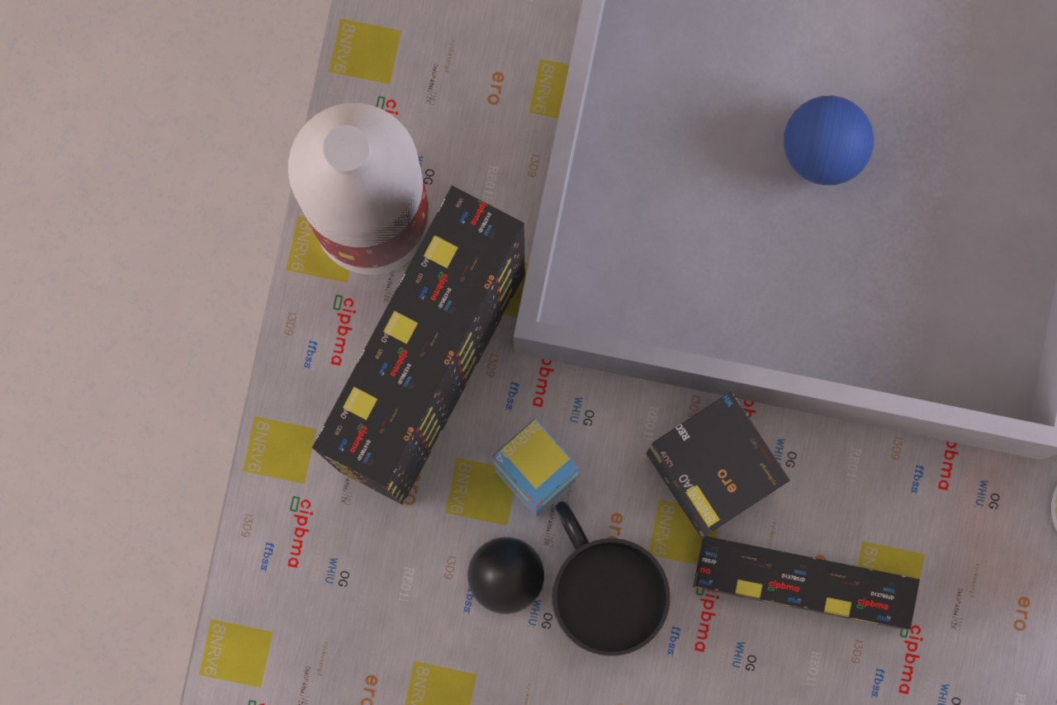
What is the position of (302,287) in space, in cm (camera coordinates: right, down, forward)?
(-16.9, -4.9, 222.1)

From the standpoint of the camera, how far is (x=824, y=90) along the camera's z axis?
223.2cm

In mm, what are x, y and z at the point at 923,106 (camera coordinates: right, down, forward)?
(297, -185, 2231)

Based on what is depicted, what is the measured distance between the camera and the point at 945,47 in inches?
88.02

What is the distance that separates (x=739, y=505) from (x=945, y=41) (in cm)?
41.2

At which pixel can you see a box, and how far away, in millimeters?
(535, 467), 2020 millimeters

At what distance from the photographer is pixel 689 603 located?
2.198 meters

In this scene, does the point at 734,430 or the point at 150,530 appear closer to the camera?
the point at 734,430

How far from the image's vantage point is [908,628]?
2.150 metres

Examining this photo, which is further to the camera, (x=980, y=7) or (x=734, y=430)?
(x=980, y=7)

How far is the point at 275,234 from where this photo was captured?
293.1 centimetres

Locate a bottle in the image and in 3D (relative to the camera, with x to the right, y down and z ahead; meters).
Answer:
[360,187], at (-0.111, -0.108, 1.951)

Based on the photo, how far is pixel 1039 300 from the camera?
221.7cm

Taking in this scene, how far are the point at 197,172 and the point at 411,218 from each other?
0.912 metres

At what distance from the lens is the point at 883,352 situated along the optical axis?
2213 mm

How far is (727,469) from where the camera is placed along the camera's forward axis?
2.079m

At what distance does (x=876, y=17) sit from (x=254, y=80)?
88.7 cm

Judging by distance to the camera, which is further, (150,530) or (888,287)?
(150,530)

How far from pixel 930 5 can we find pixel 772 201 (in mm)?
192
